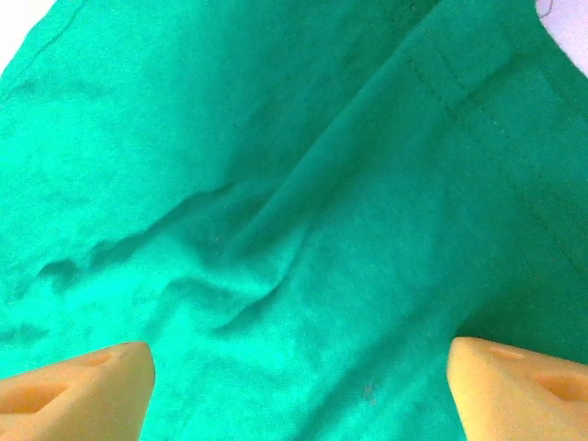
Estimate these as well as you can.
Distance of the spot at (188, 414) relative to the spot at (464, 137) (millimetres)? about 139 millimetres
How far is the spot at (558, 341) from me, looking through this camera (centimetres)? about 8.6 centimetres
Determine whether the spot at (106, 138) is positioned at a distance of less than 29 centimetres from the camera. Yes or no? yes
